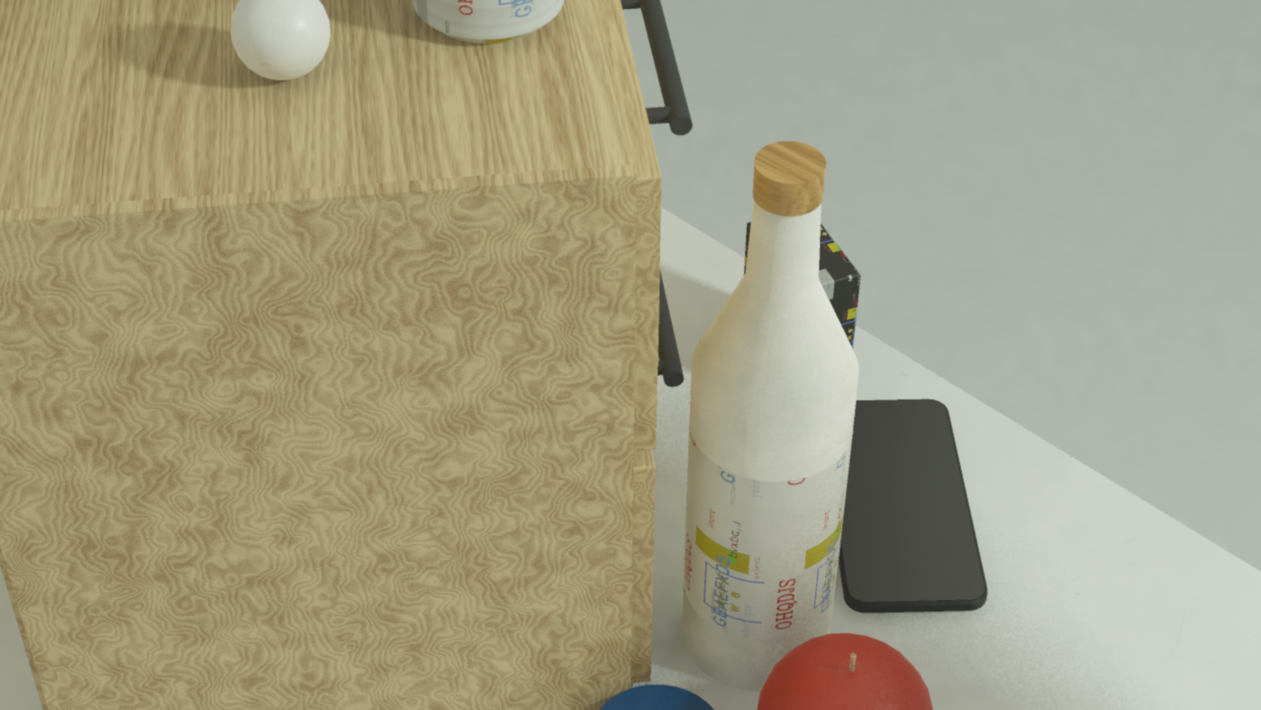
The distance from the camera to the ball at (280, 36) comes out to 31.9 inches.
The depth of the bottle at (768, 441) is 35.7 inches.
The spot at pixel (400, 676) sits 38.3 inches from the camera.
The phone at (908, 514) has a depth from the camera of 43.4 inches.
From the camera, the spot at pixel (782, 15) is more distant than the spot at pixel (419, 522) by 70.4 inches.
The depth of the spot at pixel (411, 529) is 35.7 inches.
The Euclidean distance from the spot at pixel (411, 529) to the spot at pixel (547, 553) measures 2.6 inches.
